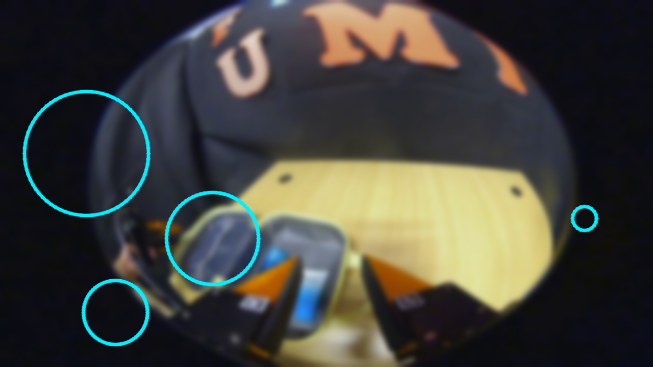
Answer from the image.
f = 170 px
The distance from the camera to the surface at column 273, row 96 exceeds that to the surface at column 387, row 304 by 0.373 m.
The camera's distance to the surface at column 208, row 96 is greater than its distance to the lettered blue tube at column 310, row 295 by 0.253 m.
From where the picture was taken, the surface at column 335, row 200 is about 0.456 m away.
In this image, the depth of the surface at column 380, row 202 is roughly 0.417 m.
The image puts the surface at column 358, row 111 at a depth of 0.416 m.
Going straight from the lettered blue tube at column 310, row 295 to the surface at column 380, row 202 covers 0.307 m.
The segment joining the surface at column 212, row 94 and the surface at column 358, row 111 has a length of 0.653 m.
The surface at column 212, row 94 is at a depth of 0.468 m.
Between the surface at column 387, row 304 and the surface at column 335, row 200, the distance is 0.393 m.
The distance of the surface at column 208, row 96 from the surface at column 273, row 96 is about 0.408 m.
